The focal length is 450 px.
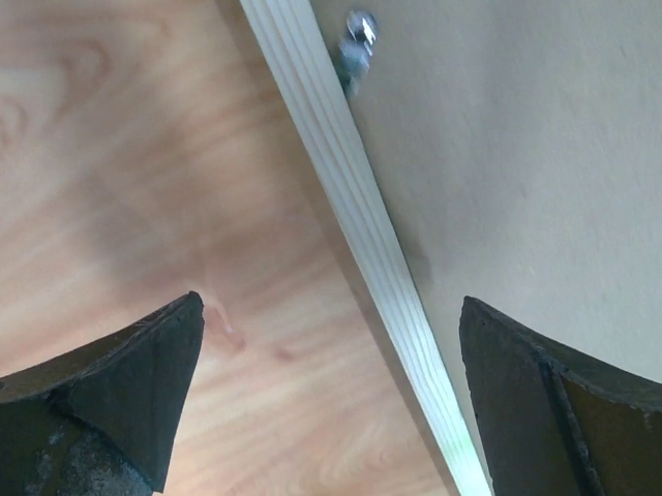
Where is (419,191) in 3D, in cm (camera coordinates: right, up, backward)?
(3.1, 2.0, -15.5)

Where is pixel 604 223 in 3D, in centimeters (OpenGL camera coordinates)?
(10.1, 0.9, -16.4)

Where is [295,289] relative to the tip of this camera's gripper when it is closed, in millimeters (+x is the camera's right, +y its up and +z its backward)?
(-13, 3, -23)

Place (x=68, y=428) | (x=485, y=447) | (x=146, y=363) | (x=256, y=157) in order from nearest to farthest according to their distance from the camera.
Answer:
(x=68, y=428)
(x=146, y=363)
(x=485, y=447)
(x=256, y=157)

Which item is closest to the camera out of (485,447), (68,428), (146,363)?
(68,428)

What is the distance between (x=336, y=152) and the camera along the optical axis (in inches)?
5.56

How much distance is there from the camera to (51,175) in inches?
5.37

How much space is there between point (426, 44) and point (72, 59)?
0.099 m

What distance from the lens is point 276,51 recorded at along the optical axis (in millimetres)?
123

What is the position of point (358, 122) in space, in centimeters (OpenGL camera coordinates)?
(0.9, 3.9, -14.0)

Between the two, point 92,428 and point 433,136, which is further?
point 433,136

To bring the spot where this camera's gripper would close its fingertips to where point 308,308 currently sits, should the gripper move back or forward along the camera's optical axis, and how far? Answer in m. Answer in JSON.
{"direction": "forward", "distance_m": 0.028}

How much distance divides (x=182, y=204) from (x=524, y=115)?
114mm

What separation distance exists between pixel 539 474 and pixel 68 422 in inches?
3.55

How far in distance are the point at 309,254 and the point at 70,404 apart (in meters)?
0.102

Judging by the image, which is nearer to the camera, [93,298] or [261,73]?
[261,73]

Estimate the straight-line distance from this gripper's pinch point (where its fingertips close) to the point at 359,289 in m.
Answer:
0.030

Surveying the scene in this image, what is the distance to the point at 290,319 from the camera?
17.9 centimetres

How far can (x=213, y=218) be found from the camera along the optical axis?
15.2cm

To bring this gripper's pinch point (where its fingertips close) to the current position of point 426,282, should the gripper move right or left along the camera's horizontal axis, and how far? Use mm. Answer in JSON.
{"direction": "right", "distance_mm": 38}

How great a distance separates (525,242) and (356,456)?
0.465ft

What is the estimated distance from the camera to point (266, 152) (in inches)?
5.63

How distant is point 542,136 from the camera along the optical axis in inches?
5.68

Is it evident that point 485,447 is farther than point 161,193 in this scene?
No

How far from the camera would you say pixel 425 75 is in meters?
0.134

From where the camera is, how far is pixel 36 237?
0.146 meters

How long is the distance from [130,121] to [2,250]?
0.063 m
